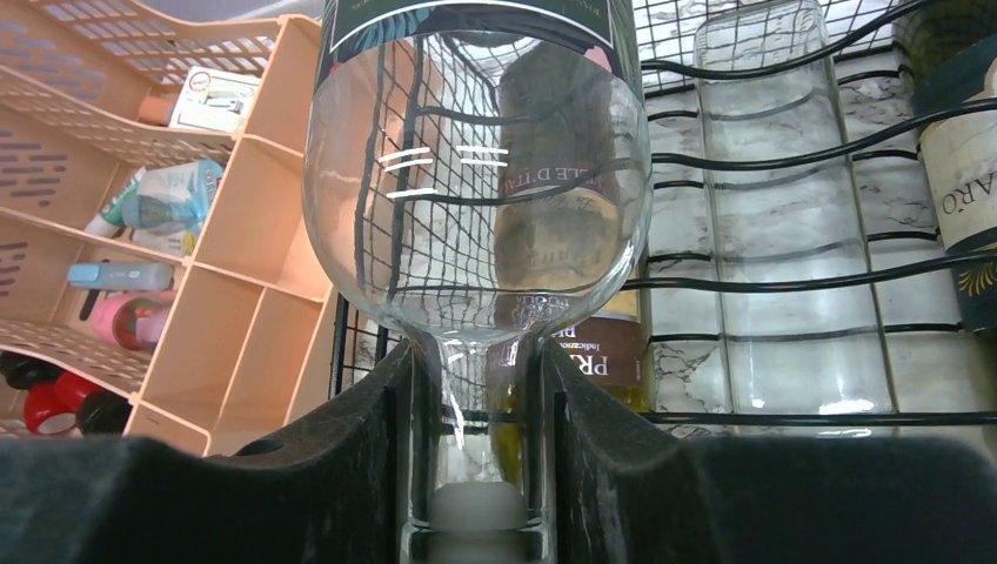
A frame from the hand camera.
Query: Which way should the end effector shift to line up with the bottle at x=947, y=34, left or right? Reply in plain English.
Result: To center on the bottle at x=947, y=34, the arm must translate right.
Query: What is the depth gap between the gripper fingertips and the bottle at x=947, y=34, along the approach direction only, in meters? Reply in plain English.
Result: The approach-axis offset between the TCP and the bottle at x=947, y=34 is 0.121 m.
